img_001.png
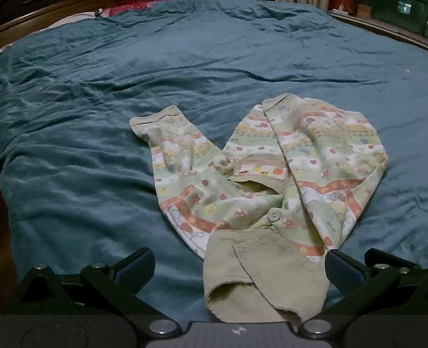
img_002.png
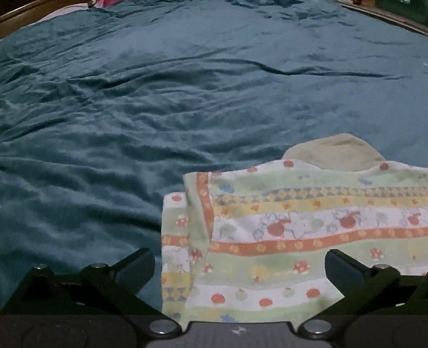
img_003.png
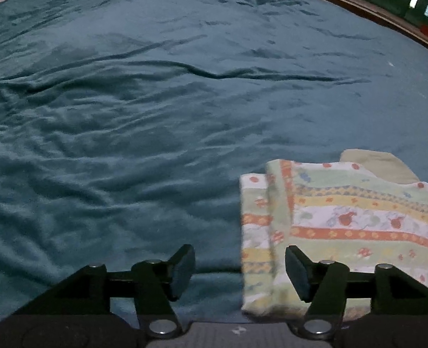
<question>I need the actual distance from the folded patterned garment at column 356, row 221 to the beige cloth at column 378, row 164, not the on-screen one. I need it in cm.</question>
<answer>about 11.5 centimetres</answer>
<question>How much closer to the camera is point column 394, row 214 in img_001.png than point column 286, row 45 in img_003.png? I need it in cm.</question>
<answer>33.5 centimetres</answer>
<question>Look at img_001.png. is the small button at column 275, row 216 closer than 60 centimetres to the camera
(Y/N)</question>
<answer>Y</answer>
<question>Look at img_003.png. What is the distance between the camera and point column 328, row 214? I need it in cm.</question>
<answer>about 23.3 centimetres</answer>
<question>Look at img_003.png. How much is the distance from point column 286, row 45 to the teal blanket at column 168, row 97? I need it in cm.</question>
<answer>about 37.9 centimetres</answer>
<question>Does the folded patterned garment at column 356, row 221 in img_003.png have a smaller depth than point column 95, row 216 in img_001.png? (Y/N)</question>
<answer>Y</answer>
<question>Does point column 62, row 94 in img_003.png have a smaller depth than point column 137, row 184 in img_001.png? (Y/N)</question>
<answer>N</answer>
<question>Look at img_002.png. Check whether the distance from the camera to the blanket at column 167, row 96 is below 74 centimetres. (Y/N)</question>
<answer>Y</answer>
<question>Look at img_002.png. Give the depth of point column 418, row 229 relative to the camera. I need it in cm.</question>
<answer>about 18.9 centimetres</answer>
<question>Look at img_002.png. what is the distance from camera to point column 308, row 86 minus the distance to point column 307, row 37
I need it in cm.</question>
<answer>about -28.2 centimetres</answer>
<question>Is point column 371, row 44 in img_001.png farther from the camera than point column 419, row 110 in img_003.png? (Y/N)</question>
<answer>Y</answer>
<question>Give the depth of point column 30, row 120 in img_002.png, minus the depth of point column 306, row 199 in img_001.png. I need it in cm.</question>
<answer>20.6 centimetres</answer>
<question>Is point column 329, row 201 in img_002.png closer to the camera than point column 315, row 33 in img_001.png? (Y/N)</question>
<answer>Y</answer>
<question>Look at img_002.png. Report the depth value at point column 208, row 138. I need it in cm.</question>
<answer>about 35.4 centimetres</answer>
